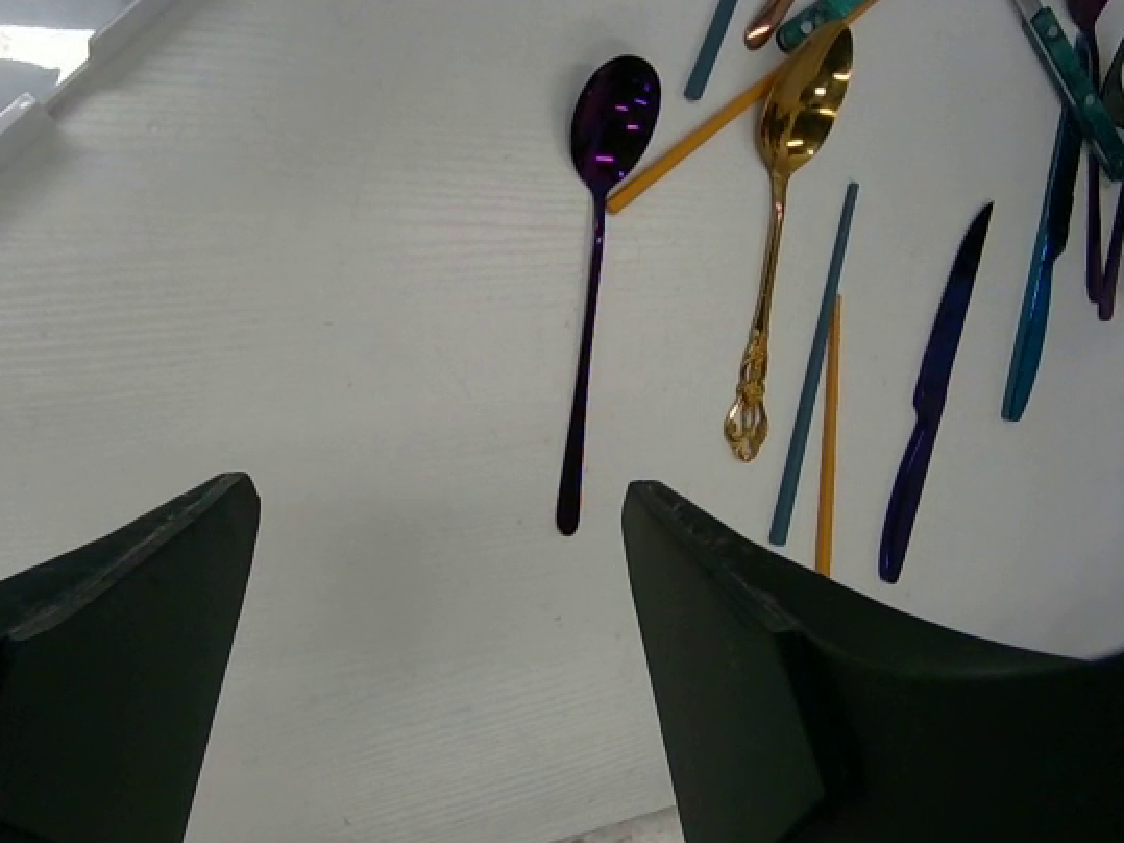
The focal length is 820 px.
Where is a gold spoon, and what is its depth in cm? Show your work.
Pixel: (805, 97)
Opposite edges: (725, 437), (822, 28)
Apparent size = √((822 − 725)² + (437 − 28)²) = 420 px
Physical size ≈ 18.7 cm
Distance from the camera = focal length × physical size ÷ apparent size = 820 × 18.7 ÷ 420 = 36.5 cm
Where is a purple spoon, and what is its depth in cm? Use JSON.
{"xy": [616, 111], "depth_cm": 32.6}
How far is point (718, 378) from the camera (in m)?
0.393
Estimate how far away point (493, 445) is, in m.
0.356
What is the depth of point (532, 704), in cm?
38.7
